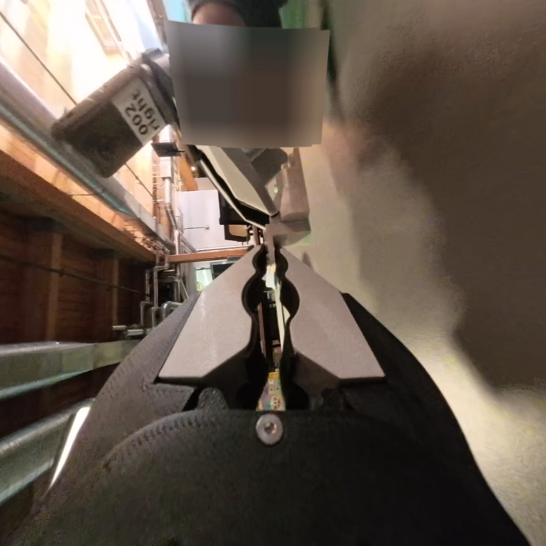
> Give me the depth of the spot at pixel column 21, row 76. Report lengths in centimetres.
280.0 centimetres
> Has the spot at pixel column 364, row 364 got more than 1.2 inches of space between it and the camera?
Yes
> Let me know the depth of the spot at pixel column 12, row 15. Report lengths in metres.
2.824 metres
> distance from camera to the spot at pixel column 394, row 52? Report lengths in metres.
0.093 metres
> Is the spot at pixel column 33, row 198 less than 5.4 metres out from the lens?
Yes
